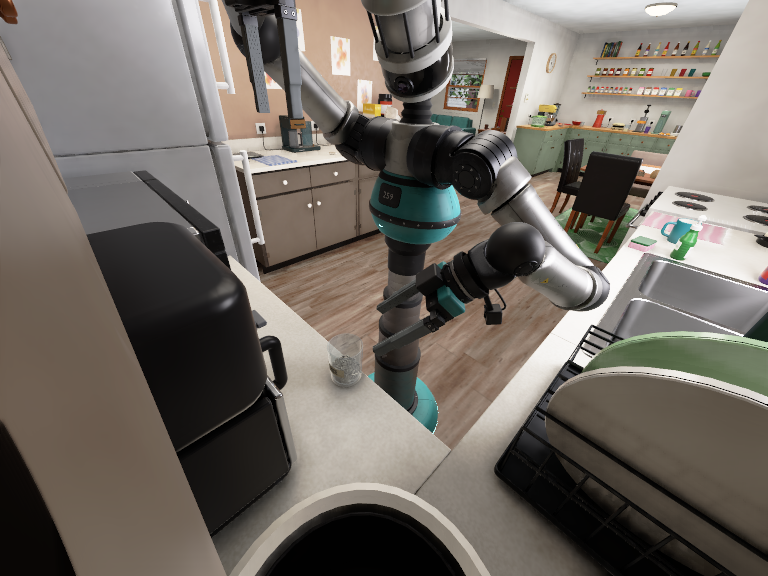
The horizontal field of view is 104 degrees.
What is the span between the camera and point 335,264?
9.332 ft

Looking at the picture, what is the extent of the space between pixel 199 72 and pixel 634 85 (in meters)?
7.85

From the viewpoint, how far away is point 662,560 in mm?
389

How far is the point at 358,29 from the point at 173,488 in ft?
12.27

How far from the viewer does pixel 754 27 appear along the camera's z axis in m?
1.70

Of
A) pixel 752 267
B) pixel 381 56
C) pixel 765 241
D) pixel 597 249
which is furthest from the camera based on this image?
pixel 597 249

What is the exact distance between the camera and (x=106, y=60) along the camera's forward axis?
0.69 m

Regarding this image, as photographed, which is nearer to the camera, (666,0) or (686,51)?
(666,0)

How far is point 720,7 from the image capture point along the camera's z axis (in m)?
3.89

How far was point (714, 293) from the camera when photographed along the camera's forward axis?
108.7 cm

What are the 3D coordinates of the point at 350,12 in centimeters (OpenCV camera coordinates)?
(-30.3, -249.5, 272.7)

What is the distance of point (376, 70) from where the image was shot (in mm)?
3158

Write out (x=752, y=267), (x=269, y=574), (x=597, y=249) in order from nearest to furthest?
(x=269, y=574) < (x=752, y=267) < (x=597, y=249)

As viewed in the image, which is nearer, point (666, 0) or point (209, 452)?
point (209, 452)

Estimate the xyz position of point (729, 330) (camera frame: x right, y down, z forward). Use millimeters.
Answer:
(942, 116, 821)

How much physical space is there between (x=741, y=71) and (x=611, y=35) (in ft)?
18.47

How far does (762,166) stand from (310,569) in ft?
9.99

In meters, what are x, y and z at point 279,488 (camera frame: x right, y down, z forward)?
(-0.159, 0.306, 0.459)

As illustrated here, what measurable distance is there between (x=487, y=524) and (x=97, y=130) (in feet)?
3.75

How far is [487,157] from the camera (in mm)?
509

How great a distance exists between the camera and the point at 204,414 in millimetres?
305

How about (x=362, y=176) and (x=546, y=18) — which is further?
(x=546, y=18)

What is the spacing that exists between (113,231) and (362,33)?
3.46 meters
